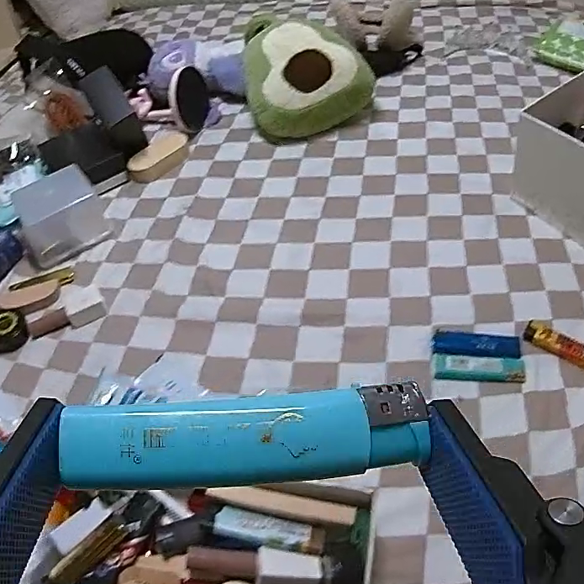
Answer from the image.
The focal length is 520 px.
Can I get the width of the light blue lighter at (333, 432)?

0.018 m.

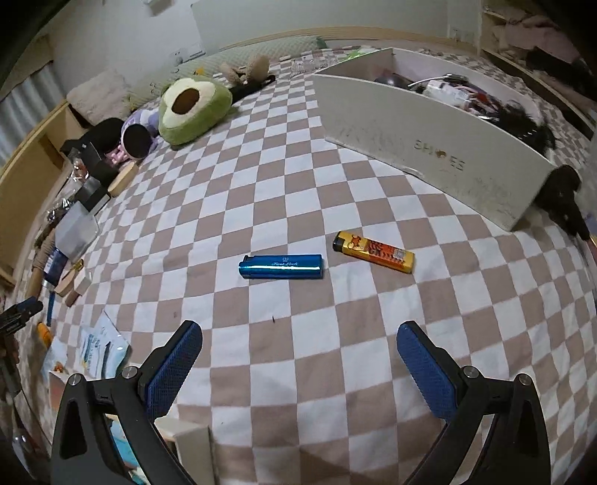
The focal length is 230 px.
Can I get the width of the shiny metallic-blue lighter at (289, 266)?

0.022 m.

